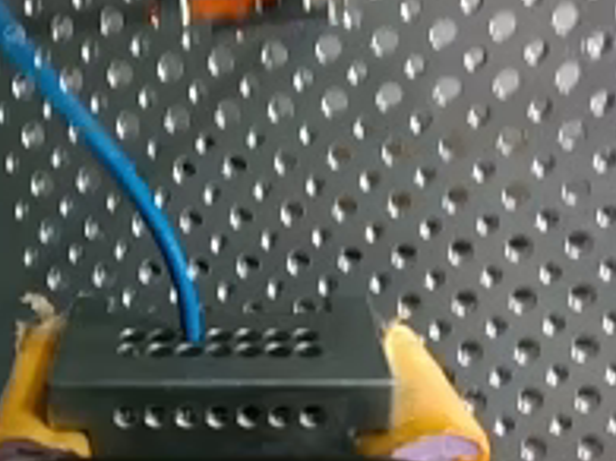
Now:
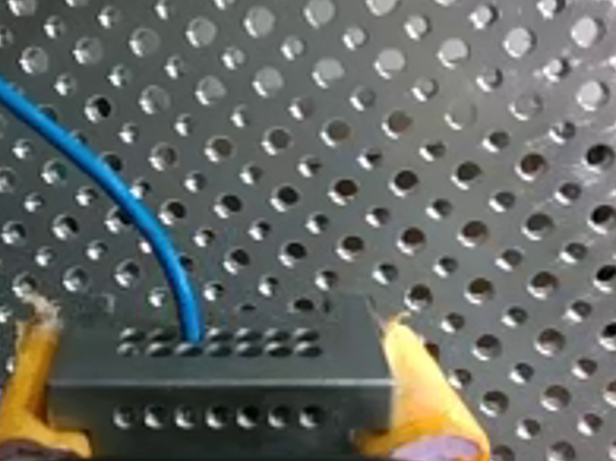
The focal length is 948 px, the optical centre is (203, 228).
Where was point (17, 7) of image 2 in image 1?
[172, 123]
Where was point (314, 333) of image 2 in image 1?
on the gripper
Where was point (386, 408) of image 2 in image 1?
on the gripper
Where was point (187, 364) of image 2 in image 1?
on the gripper
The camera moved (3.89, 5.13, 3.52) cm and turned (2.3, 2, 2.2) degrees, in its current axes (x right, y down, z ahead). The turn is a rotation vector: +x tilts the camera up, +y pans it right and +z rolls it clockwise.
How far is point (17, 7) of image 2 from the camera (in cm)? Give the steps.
Same point in image 1: (172, 123)
Lens distortion: small
Corrected for the turn = (172, 123) rotated by (-2.3, -2, -2.2) degrees = (136, 163)
Parallax in y = 163 − 7 = 156 px
Pixels from centre = 163 − 228 = -65 px
Depth = (focal length × move down − pixels from centre × move ahead) / parallax = (948 × 5.13 − (-65) × 3.52) / 156 = (4863.24 − (-228.8)) / 156 = 5092.04 / 156 = 32.6 cm
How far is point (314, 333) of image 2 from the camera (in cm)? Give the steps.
Same point in image 1: it moves with the camera, so can't triangulate
Depth ≈ 12.2 cm
